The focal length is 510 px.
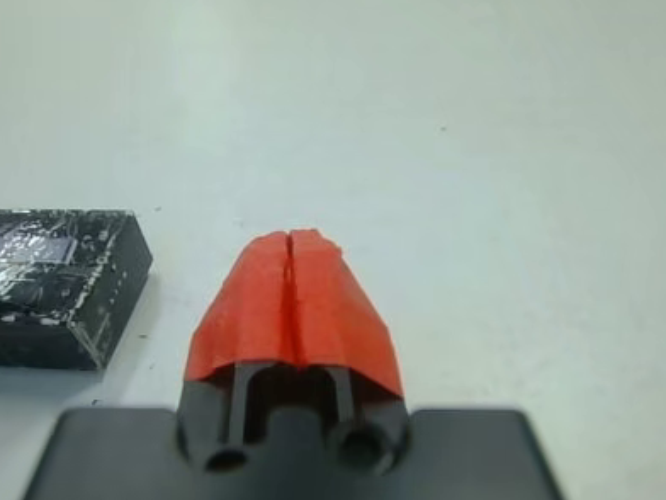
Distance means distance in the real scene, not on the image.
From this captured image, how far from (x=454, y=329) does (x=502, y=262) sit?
39mm

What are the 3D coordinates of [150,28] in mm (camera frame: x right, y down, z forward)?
(-153, -185, 427)

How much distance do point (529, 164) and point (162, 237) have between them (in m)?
0.167

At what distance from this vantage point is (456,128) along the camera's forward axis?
0.891ft

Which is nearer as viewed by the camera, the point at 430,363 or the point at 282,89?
the point at 430,363

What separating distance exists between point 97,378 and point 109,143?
6.48 inches

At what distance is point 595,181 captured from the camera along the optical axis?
0.758 ft

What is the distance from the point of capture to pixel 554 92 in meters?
0.297

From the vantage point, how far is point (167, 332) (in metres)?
0.169

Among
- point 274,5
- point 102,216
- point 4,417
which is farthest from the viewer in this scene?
point 274,5

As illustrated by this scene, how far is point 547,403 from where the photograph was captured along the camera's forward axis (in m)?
0.147

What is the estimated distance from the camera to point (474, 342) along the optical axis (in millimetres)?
164

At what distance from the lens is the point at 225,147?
0.876 feet

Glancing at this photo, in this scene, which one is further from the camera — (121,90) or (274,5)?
(274,5)

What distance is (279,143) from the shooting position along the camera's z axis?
0.268 m

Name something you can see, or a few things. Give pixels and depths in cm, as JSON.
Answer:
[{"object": "lid", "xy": [16, 286], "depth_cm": 15.6}]

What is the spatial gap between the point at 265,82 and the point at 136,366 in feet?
0.730

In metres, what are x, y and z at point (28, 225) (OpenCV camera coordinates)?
(-0.112, -0.009, 0.179)
